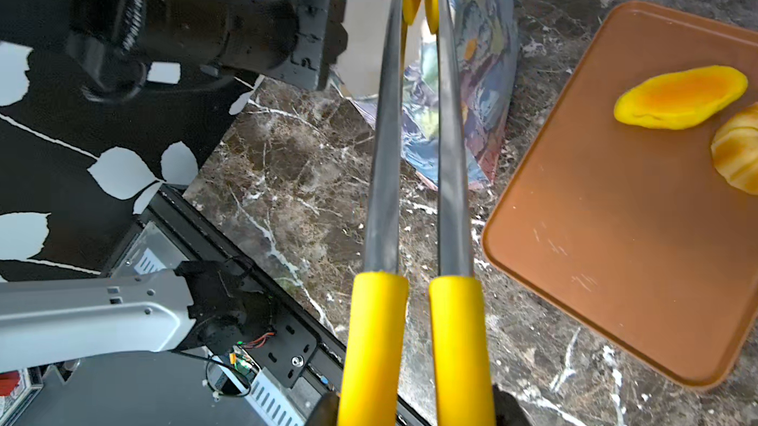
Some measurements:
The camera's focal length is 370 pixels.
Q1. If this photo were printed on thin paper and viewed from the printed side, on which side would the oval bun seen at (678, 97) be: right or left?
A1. right

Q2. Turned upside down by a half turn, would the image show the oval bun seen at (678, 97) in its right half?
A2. no

